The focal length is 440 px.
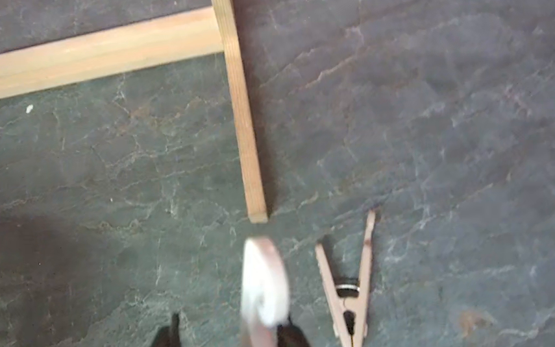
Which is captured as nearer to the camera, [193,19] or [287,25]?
[193,19]

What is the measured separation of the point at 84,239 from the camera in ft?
1.006

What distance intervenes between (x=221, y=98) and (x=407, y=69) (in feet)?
0.460

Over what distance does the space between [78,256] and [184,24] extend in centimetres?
17.3

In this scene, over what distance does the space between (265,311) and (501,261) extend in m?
0.243

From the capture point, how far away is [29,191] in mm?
319

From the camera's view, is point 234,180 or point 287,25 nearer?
point 234,180

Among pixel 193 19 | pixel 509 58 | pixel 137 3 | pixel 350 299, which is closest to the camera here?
pixel 350 299

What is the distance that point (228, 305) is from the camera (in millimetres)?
289

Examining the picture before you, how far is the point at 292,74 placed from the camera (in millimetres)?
335

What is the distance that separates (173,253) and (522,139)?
0.243 m

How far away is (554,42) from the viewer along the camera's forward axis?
331mm

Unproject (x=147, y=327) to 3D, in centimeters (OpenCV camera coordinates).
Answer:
(-8.6, 9.0, 28.8)

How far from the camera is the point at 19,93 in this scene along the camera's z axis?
0.339 m

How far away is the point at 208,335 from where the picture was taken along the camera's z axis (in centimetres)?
28.5

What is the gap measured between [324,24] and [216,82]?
0.098 metres

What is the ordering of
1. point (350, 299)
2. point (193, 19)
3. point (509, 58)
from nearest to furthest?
1. point (350, 299)
2. point (193, 19)
3. point (509, 58)

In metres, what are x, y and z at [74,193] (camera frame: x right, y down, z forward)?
(-0.154, 0.013, 0.317)

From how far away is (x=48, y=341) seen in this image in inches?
11.29

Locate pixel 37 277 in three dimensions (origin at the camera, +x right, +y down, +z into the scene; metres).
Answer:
(-0.169, 0.067, 0.300)

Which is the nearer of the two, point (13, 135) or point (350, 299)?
point (350, 299)

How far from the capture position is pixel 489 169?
0.307m

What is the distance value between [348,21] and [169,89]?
152mm
